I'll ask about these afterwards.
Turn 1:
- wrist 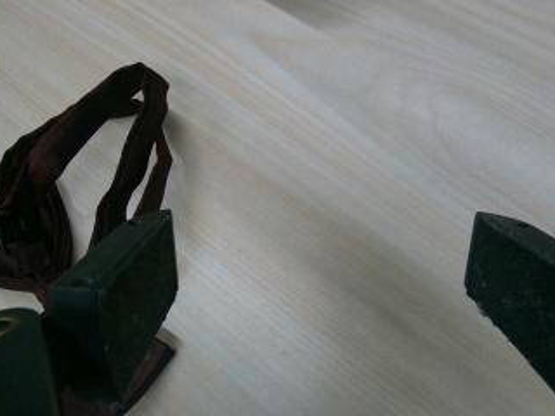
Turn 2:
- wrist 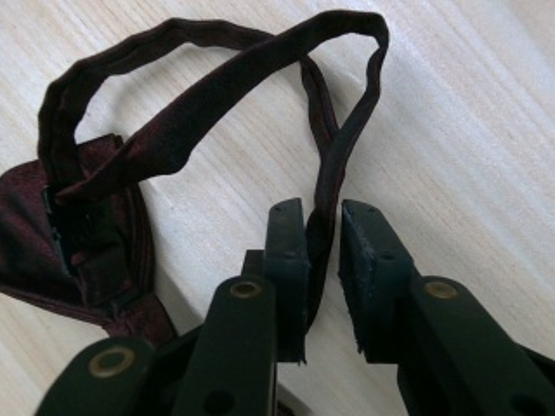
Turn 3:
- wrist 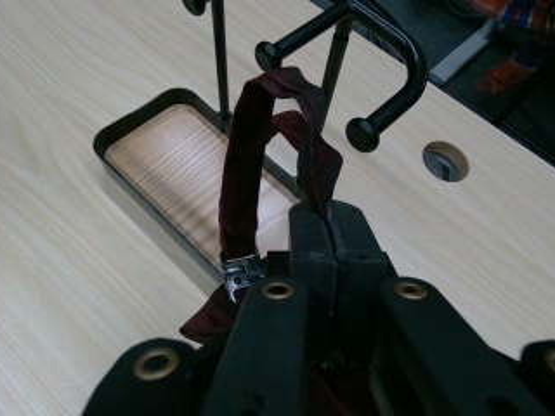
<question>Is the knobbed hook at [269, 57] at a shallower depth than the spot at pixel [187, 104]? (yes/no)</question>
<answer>Yes</answer>
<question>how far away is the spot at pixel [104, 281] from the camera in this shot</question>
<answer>About 11.2 inches.</answer>
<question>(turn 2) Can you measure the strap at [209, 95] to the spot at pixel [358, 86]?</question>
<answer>2.4 inches or so.</answer>
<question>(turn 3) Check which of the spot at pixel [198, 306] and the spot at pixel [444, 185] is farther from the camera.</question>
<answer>The spot at pixel [444, 185] is further away.</answer>
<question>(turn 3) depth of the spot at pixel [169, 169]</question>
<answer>It's about 12.7 inches away.</answer>
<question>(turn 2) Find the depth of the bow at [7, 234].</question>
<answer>It's 4.4 inches away.</answer>
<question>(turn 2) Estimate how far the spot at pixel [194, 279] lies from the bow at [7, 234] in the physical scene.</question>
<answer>Roughly 2.2 inches in a straight line.</answer>
